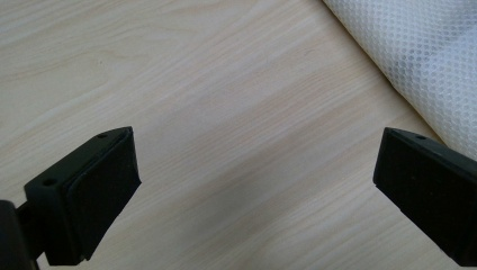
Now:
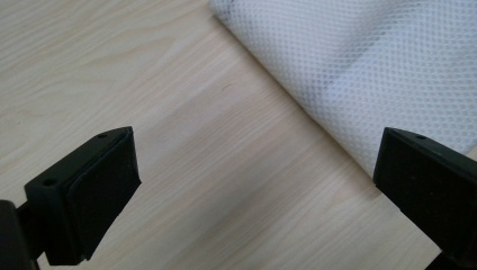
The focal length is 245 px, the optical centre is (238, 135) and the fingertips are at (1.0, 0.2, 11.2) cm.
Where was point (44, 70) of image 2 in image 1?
[128, 13]
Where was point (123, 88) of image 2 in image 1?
[205, 40]
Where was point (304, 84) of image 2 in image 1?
[396, 56]
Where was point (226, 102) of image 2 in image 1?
[308, 67]
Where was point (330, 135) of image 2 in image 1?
[416, 112]
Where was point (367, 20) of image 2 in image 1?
out of view
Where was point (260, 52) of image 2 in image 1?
[348, 18]
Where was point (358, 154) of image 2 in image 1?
[451, 137]
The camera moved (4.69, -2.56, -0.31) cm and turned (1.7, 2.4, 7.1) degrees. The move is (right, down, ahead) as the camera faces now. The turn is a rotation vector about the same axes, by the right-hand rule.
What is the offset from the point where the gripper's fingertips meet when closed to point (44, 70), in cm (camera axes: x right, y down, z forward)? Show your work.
In image 1: (128, 13)
Lens distortion: small
Without the rotation = (128, 13) rotated by (-1.7, -2.4, -7.1) degrees = (103, 35)
Shift in x = 103 - 44 = 59 px
Pixels from centre = 103 - 238 = -135 px
Depth = (focal length * move right - pixels from centre * move ahead) / shift = (245 * 4.69 - (-135) * (-0.31)) / 59 = (1149.05 - 41.85) / 59 = 1107.2 / 59 = 18.8 cm
Right of the camera ≈ -15.1 cm
Down from the camera ≈ -5.0 cm
From the fingertips = (right, down, depth) - fingertips = (-15.1, -5.0, 18.8) - (1.0, 0.2, 11.2) = (-16.1, -5.2, 7.6) cm
Between the fingers? no
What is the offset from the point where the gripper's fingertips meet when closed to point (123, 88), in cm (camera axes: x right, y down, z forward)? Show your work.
In image 1: (205, 40)
Lens distortion: small
Without the rotation = (205, 40) rotated by (-1.7, -2.4, -7.1) degrees = (184, 53)
Shift in x = 184 - 123 = 61 px
Pixels from centre = 184 - 238 = -54 px
Depth = (focal length * move right - pixels from centre * move ahead) / shift = (245 * 4.69 - (-54) * (-0.31)) / 61 = (1149.05 - 16.74) / 61 = 1132.31 / 61 = 18.6 cm
Right of the camera = (x - centre x) * depth / focal length = (123 - 238) * 18.6 / 245 = -8.7 cm
Down from the camera = (y - centre y) * depth / focal length = (88 - 135) * 18.6 / 245 = -3.6 cm
From the fingertips = (right, down, depth) - fingertips = (-8.7, -3.6, 18.6) - (1.0, 0.2, 11.2) = (-9.7, -3.8, 7.4) cm
Between the fingers? no
